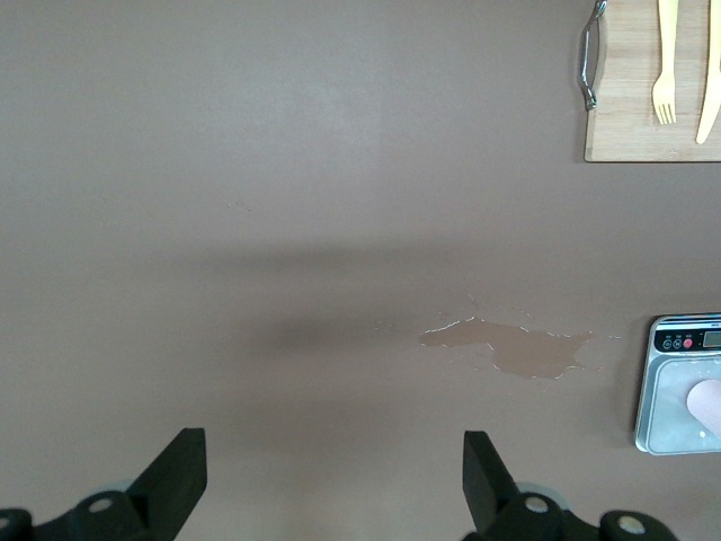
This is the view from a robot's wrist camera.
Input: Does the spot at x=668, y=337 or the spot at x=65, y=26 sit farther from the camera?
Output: spot at x=668, y=337
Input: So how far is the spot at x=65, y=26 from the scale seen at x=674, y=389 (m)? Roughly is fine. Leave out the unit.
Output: 0.84
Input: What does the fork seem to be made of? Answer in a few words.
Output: Light-coloured wood
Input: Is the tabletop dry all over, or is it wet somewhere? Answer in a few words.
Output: Wet, with a small puddle
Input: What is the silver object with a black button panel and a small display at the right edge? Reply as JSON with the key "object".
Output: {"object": "digital scale"}
